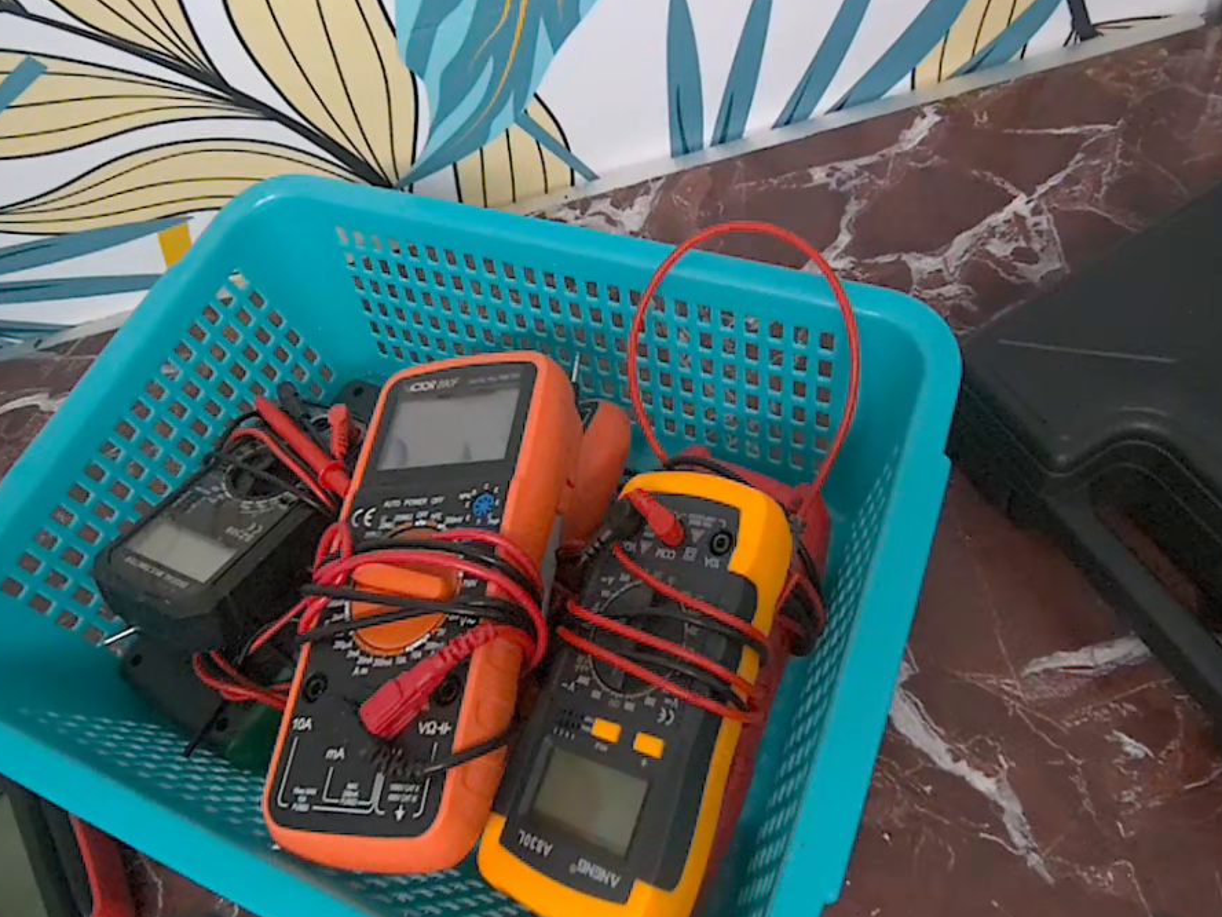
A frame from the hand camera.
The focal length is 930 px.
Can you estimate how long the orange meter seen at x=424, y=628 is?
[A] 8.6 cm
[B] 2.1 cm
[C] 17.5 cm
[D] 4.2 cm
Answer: [C] 17.5 cm
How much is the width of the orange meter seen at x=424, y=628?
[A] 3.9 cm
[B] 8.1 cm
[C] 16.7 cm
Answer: [B] 8.1 cm
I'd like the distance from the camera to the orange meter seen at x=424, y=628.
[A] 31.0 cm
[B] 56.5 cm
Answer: [A] 31.0 cm
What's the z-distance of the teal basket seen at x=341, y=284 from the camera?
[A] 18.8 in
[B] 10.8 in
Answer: [A] 18.8 in
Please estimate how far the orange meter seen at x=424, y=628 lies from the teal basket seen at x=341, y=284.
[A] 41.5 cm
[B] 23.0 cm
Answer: [B] 23.0 cm
